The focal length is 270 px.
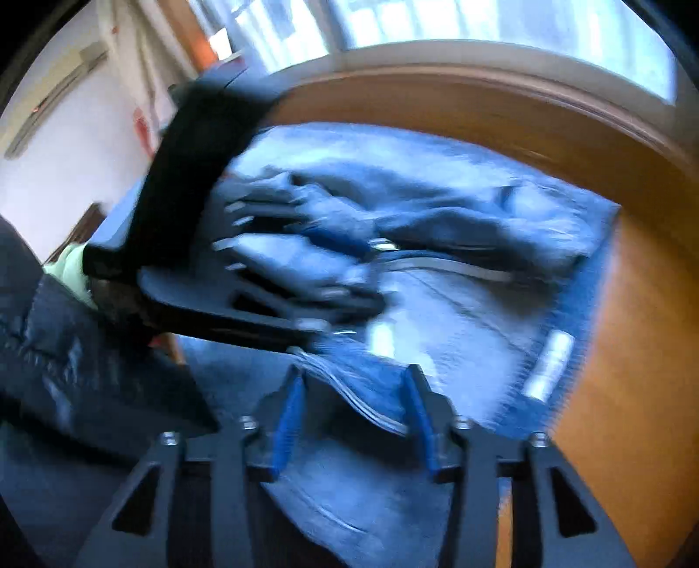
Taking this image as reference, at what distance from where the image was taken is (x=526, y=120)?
224mm

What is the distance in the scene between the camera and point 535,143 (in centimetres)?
23.6

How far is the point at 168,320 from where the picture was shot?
8.6cm

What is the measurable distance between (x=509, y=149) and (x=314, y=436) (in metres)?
0.391

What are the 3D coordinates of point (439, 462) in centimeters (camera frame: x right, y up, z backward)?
(2.6, -4.8, -6.5)

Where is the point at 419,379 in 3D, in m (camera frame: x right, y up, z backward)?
(0.028, -0.033, -0.105)

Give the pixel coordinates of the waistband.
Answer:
(371, 393)

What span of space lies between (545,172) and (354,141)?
296 mm

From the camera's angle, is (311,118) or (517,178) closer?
(517,178)

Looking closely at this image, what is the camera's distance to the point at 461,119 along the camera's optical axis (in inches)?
11.41

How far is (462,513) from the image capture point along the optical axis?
44mm

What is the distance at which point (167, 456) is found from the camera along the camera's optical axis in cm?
5.7

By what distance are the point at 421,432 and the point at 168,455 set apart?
83mm

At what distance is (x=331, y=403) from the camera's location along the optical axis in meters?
0.178

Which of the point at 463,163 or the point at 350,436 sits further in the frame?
the point at 463,163

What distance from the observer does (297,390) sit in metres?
0.102

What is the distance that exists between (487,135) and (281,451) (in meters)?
0.399

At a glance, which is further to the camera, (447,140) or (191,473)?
(447,140)
